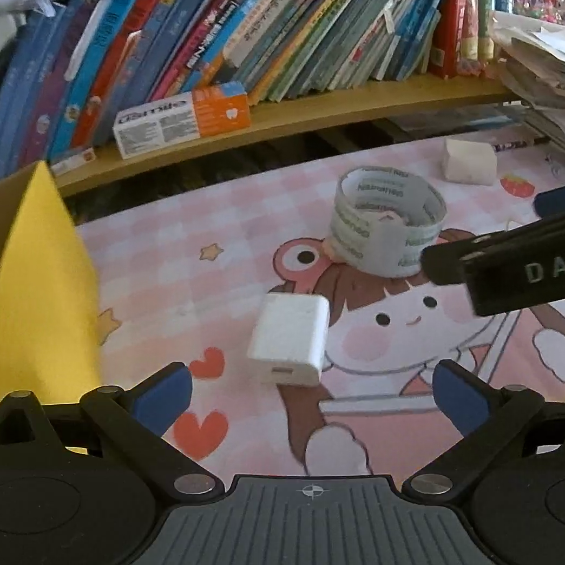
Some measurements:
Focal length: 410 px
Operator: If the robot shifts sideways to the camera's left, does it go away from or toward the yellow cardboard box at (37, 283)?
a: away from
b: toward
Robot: b
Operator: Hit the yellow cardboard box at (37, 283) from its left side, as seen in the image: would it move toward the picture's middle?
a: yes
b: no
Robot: a
